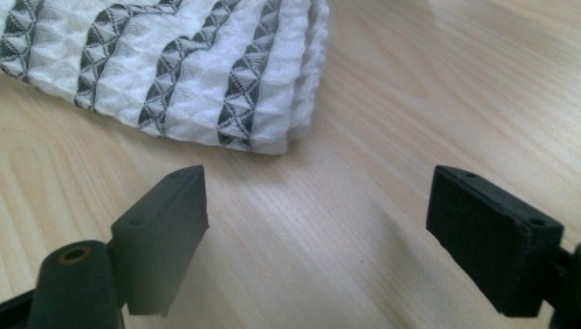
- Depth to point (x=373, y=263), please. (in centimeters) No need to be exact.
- 11 cm
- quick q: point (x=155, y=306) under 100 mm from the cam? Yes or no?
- Yes
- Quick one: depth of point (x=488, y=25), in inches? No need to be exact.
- 7 in
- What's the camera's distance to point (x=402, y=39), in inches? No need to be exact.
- 7 in
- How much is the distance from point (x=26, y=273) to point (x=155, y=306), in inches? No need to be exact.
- 3 in
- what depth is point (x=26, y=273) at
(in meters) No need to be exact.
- 0.10 m
